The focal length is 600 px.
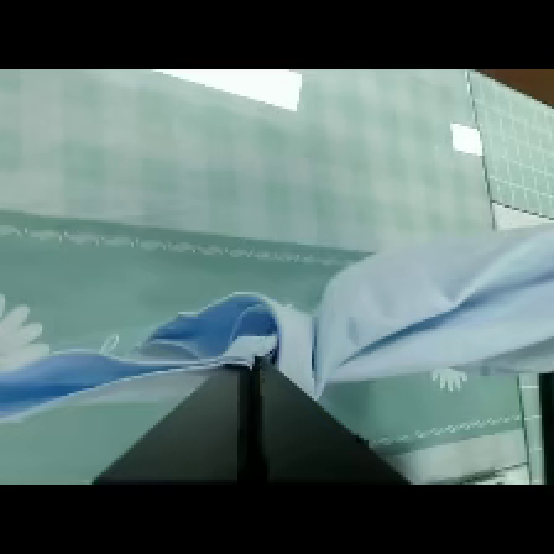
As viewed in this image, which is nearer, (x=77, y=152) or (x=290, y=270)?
(x=77, y=152)

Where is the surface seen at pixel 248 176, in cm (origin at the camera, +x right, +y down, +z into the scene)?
(-1.1, -12.6, 68.1)

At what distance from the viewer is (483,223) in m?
0.977

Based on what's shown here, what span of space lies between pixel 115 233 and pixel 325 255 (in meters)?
0.275

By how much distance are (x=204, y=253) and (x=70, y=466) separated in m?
0.244

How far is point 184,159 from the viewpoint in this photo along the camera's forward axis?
2.067ft

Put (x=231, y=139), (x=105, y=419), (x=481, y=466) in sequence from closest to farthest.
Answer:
(x=105, y=419)
(x=231, y=139)
(x=481, y=466)

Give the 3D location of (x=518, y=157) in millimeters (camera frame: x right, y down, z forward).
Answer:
(484, -241, 1104)

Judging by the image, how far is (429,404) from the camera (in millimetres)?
797

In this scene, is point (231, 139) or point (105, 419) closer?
point (105, 419)

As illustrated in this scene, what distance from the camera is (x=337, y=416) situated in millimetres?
685

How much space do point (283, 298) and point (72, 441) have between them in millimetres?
280

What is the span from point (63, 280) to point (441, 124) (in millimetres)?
695

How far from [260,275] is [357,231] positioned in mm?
184

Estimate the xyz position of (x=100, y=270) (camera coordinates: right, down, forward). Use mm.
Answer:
(-143, -14, 540)

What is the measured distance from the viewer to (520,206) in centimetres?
106.9

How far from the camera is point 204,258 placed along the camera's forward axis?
0.614 m

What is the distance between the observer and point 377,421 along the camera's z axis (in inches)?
28.59

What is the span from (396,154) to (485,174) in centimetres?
23.8

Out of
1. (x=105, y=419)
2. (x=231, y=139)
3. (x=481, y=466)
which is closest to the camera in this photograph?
(x=105, y=419)

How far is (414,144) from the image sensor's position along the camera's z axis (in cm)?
90.1

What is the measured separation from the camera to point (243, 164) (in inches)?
26.79

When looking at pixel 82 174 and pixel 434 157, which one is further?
pixel 434 157
